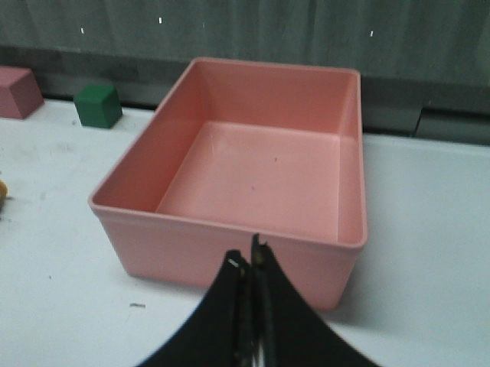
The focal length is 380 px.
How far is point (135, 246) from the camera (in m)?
0.351
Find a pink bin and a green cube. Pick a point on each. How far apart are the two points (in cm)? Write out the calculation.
Pink bin: pixel (249, 149), depth ≈ 55.5 cm
Green cube: pixel (97, 105), depth ≈ 57.9 cm
Gap across the image ≈ 24.1 cm
Depth gap = 57.9 - 55.5 = 2.4 cm
Distance = sqrt(gap across the image^2 + depth gap^2) = sqrt(24.1^2 + 2.4^2) = 24.2 cm
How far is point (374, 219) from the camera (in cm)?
45.3
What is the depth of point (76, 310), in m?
0.364
